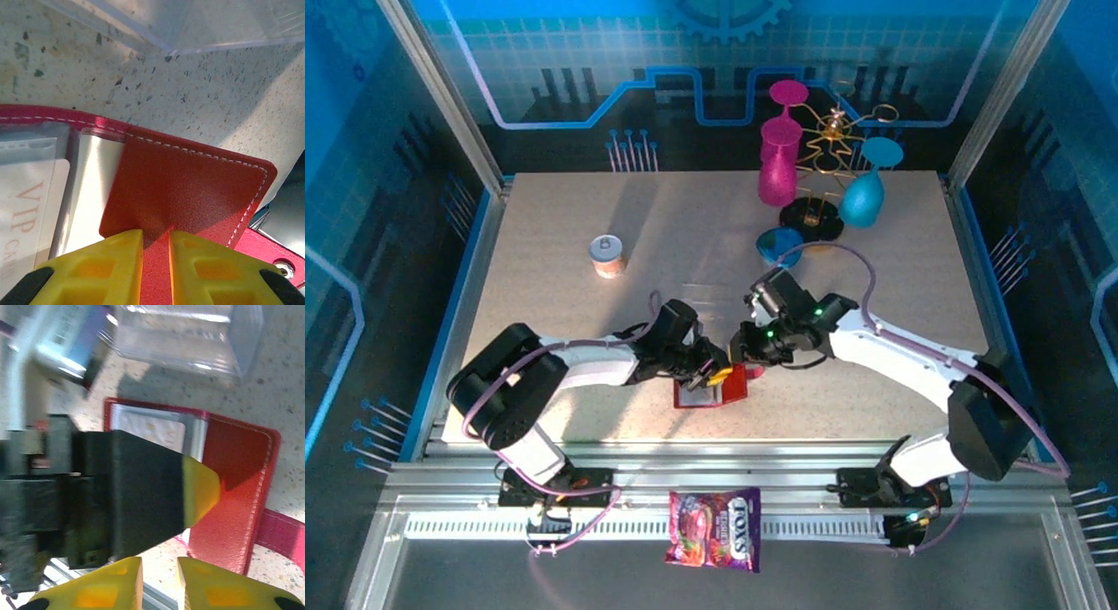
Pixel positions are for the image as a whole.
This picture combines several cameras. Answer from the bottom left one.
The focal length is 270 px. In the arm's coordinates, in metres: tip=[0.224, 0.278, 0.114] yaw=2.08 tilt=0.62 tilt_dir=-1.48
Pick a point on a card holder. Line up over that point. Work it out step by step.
Card holder: at (236, 482)
Where the gripper would land: (233, 503)
Gap right in the picture ≈ 0.000 m
Gap up in the picture ≈ 0.013 m
Picture right, in the arm's axes = (cos(yaw), sin(yaw)) = (cos(2.08), sin(2.08)) = (-0.487, 0.873)
Picture up, in the arm's axes = (-sin(yaw), cos(yaw)) = (-0.873, -0.487)
Move = gap right * picture right + gap up * picture up = 0.000 * (-0.487, 0.873) + 0.013 * (-0.873, -0.487) = (-0.011, -0.006) m
Target = tip + move = (0.224, 0.278) + (-0.011, -0.006) = (0.213, 0.272) m
Length of the move = sqrt((-0.011)^2 + (-0.006)^2) = 0.013 m
Lined up before the move (within 0.02 m)? 0.013 < 0.02, so yes
